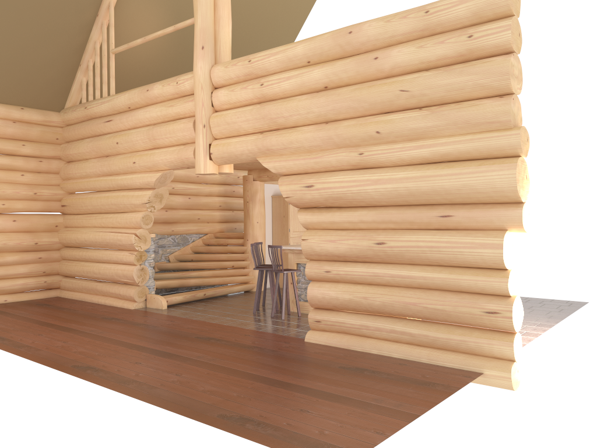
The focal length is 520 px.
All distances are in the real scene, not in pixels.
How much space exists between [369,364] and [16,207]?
9205 millimetres

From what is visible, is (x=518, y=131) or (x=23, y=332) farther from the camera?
(x=23, y=332)

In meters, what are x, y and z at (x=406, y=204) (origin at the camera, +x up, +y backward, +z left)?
(0.25, -6.73, -1.40)

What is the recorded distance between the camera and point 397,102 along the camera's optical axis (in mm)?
6709

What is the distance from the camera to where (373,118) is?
6948 millimetres

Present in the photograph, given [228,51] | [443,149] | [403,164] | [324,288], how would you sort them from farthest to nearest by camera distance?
[228,51] > [324,288] > [403,164] > [443,149]

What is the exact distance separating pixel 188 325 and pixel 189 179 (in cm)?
519

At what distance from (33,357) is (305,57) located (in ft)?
18.4

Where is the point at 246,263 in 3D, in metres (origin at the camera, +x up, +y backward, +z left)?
(-0.98, -12.93, 1.29)

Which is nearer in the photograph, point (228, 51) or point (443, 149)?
point (443, 149)

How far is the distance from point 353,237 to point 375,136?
4.54 feet

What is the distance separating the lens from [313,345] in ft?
24.0

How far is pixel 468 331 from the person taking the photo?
20.2 feet

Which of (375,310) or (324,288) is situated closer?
(375,310)

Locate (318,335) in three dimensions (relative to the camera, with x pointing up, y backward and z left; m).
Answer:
(-1.61, -7.46, -0.28)

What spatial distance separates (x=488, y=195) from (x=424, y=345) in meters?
2.02

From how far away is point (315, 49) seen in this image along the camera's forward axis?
7.54 meters

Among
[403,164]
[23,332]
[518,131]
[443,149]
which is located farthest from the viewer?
[23,332]

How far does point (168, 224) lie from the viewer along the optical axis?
41.6 feet

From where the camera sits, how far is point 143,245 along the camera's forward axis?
10.6 metres

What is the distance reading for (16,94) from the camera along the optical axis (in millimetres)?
11443

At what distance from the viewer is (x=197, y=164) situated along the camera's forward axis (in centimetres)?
901

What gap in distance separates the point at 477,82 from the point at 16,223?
10244mm
